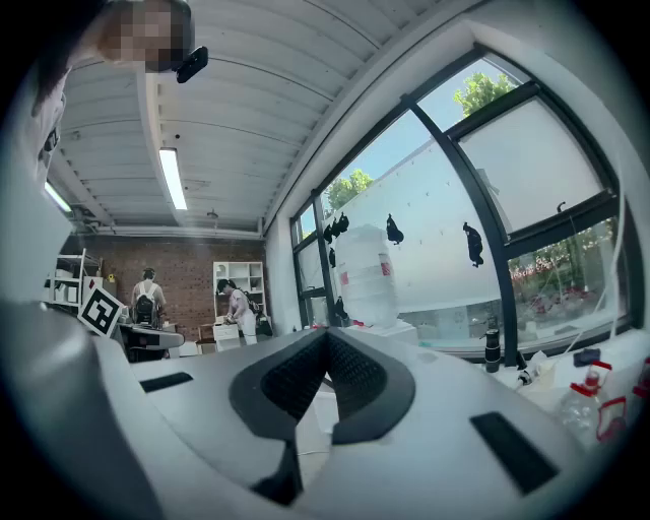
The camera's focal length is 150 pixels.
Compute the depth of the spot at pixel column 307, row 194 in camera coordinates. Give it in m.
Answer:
2.420
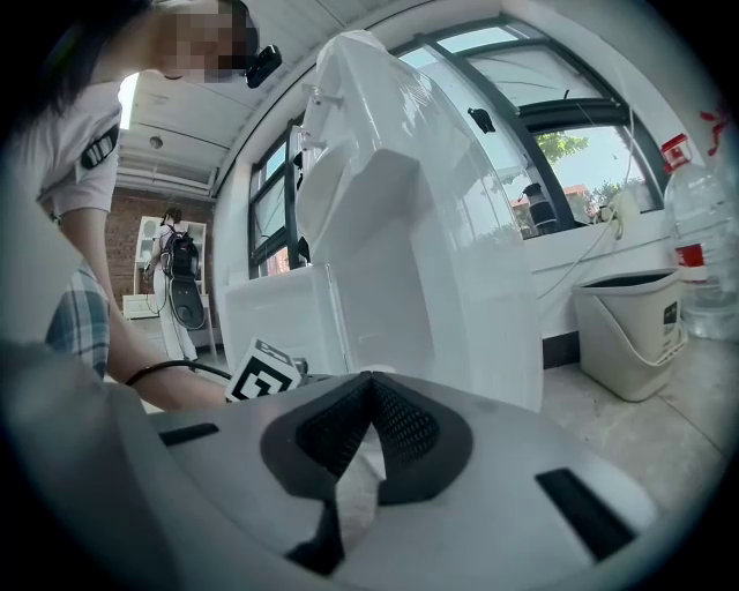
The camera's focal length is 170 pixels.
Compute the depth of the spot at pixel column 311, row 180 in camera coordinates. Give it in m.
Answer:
0.176
